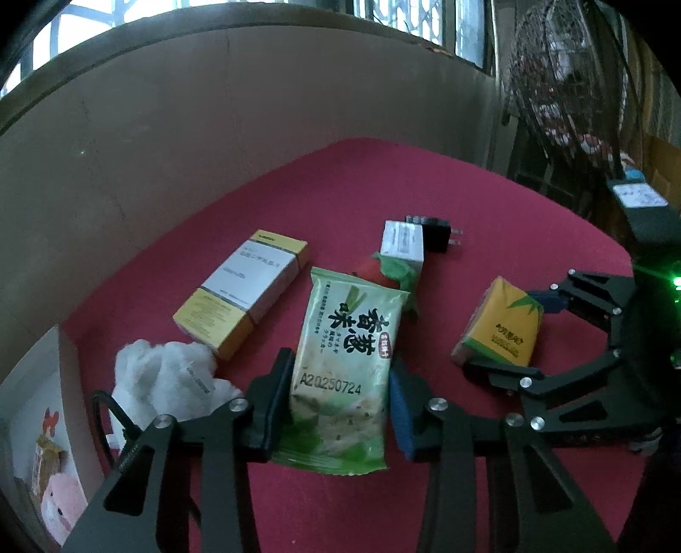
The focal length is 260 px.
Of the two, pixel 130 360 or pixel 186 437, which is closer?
pixel 186 437

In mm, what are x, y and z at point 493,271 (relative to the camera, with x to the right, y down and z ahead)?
(142, -14, 211)

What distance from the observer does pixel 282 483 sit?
0.11 metres

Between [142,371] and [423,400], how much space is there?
13.2cm

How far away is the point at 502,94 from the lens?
118.3 centimetres

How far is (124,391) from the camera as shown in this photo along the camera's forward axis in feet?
0.32

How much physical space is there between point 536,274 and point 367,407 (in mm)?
223

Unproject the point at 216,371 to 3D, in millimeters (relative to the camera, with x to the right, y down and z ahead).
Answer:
(-85, 59, 161)

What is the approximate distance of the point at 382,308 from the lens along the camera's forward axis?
115 millimetres

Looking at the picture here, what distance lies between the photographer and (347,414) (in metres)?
0.10

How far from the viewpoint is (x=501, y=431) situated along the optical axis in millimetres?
62

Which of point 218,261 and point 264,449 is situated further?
point 218,261

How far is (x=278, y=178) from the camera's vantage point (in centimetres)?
35.8

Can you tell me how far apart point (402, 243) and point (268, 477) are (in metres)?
0.18

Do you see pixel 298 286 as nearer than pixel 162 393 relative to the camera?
No

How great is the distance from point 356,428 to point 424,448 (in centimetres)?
3.7

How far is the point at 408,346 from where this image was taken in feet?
0.56
